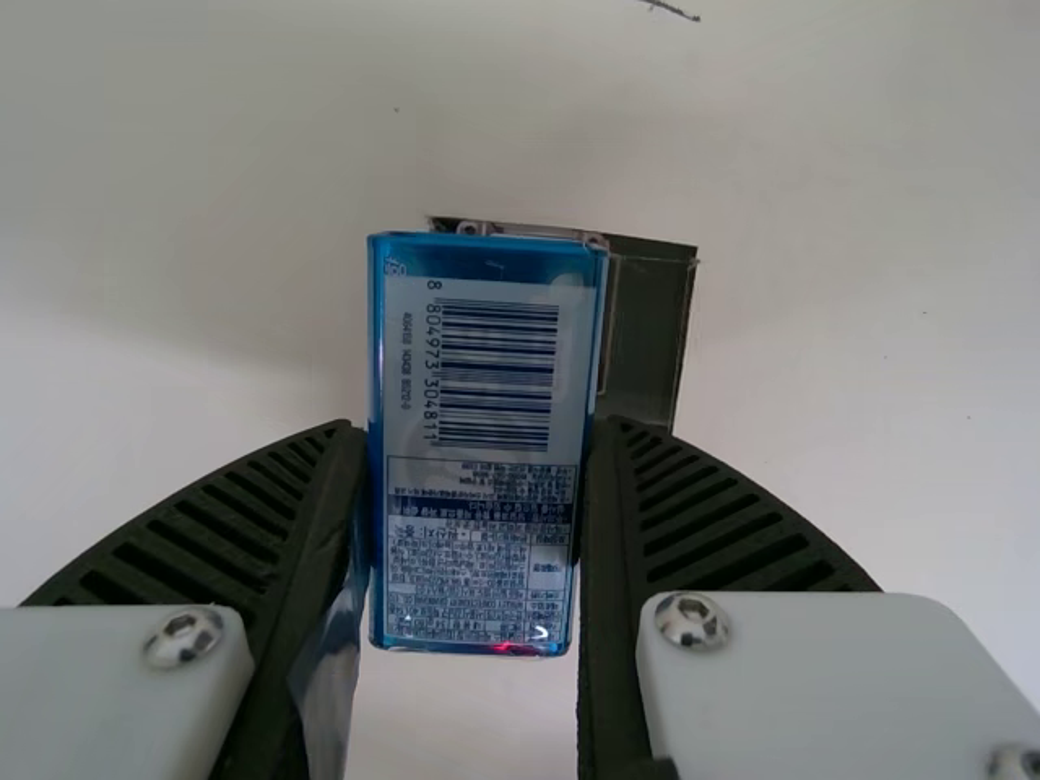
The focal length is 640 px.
The breadth of the blue box at pixel column 486, row 449 is about four centimetres.
Based on the photo, the length of the blue box at pixel column 486, row 449 is estimated at eight centimetres.
In this photo, of the blue box at pixel column 486, row 449 and the scanner at pixel column 647, row 333, the more distant one is the scanner.
